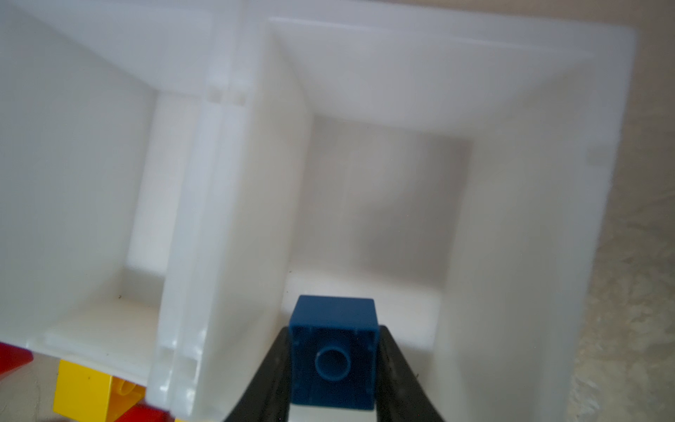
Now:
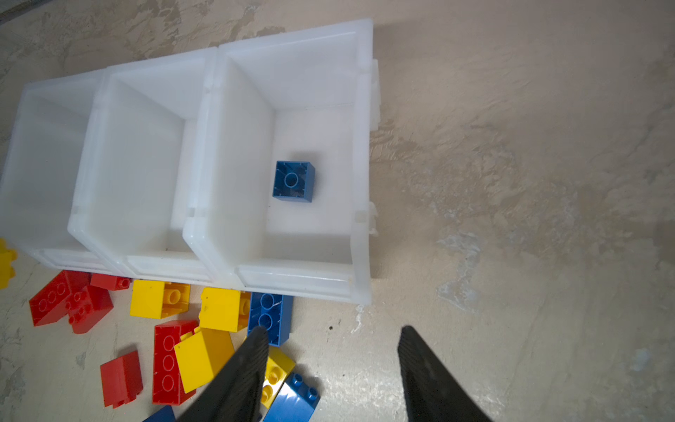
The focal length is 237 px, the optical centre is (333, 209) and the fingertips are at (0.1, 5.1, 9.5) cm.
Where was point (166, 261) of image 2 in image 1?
[115, 360]
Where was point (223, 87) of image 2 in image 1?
[250, 97]
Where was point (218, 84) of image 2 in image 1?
[241, 86]
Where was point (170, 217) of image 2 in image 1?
[127, 249]
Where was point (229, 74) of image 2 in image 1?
[265, 65]
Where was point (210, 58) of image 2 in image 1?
[227, 14]
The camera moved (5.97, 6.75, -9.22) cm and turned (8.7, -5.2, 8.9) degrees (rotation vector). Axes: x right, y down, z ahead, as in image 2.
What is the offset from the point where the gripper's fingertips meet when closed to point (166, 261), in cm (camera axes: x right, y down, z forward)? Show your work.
In image 1: (115, 360)
Lens distortion: small
Without the rotation = (115, 360) rotated by (-8.7, 5.2, -8.9) degrees = (157, 435)
Shift in y = 435 - 261 = 174 px
Pixels from centre = 435 - 209 = 226 px
Depth = (focal length * move down - pixels from centre * move ahead) / shift = (237 * 6.75 - 226 * (-9.22)) / 174 = (1599.75 - (-2083.72)) / 174 = 3683.47 / 174 = 21.2 cm
Right of the camera: about -15.0 cm
Down from the camera: about 4.3 cm
Offset = (right, down, depth) - fingertips = (-15.0, 4.3, 21.2) - (0.1, 5.1, 9.5) = (-15.1, -0.8, 11.7) cm
Between the fingers? no
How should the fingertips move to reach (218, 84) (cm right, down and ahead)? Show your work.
In image 1: (241, 86)
Lens distortion: small, but non-square pixels can throw off triangulation
Estimated depth: about 18.3 cm
Right of the camera: about -8.9 cm
Down from the camera: about -9.0 cm
Offset = (right, down, depth) - fingertips = (-8.9, -9.0, 18.3) - (0.1, 5.1, 9.5) = (-9.0, -14.1, 8.8) cm
Between the fingers? no
